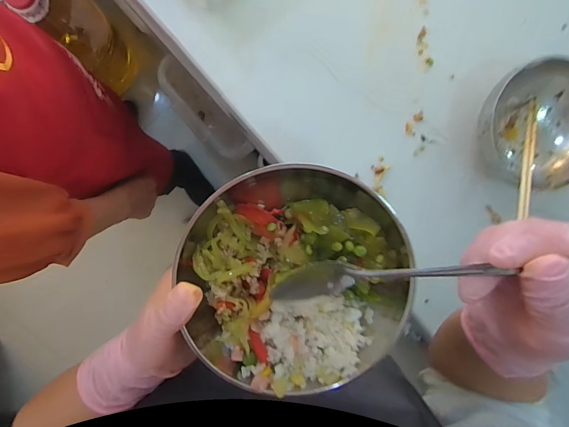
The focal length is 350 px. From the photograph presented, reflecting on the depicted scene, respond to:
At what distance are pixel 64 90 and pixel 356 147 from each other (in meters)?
0.384

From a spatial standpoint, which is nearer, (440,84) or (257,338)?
(257,338)

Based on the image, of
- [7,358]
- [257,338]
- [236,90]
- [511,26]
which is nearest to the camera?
[257,338]

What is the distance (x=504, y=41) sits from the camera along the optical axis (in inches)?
20.42

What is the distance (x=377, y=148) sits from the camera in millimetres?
508

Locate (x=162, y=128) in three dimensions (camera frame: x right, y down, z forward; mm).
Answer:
(-466, -325, 1323)

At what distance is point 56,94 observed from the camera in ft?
1.312

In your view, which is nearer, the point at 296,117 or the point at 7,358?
the point at 296,117

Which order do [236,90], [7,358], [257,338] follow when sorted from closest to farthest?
[257,338]
[236,90]
[7,358]

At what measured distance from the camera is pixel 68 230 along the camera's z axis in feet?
1.327

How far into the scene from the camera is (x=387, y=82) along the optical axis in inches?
19.69

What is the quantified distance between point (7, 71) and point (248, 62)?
0.267 meters

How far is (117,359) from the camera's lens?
0.247m

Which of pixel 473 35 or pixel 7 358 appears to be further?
pixel 7 358

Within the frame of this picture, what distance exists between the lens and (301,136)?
1.647ft

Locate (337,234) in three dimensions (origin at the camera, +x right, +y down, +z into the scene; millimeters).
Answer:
(36, 15, 246)

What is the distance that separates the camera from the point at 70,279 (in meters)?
1.516

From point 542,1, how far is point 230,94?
462 millimetres

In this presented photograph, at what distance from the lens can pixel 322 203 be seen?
9.54 inches

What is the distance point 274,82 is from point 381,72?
0.150 meters

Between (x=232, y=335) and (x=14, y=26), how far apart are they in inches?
15.89

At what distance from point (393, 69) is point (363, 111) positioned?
0.231 ft

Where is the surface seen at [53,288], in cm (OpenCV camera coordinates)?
(-99.4, 32.4, 146.3)
